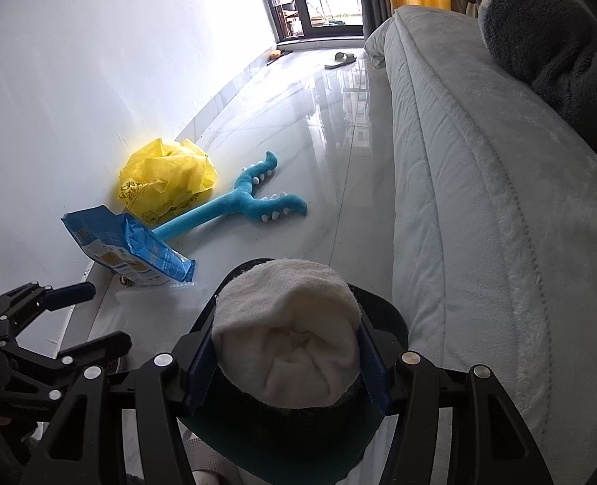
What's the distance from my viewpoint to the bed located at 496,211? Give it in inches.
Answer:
4.4 in
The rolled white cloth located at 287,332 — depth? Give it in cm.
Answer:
9.0 cm
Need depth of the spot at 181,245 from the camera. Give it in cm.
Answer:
70.8 cm
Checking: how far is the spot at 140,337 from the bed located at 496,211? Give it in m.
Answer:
0.749 m
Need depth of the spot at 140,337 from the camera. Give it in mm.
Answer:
561 mm
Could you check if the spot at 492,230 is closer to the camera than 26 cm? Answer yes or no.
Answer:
Yes
